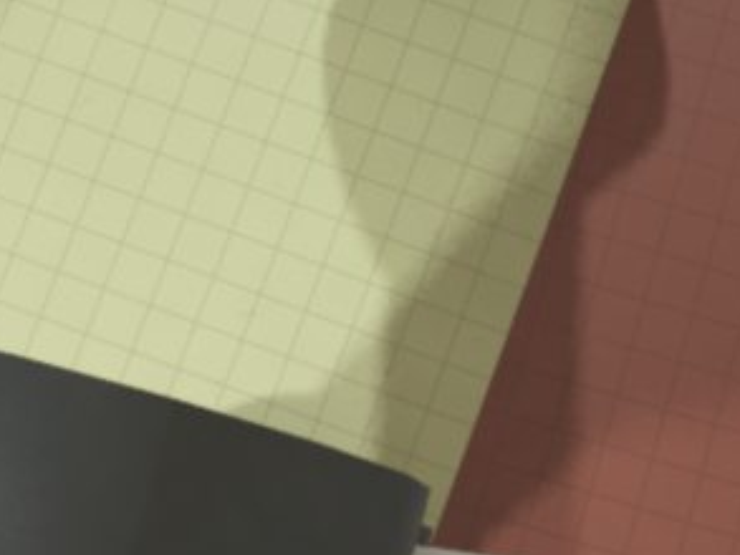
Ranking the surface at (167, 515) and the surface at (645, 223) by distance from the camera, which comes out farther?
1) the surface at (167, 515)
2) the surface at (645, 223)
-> 2
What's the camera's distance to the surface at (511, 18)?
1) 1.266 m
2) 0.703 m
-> 2
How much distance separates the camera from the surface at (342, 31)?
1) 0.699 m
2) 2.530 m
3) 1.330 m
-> 1
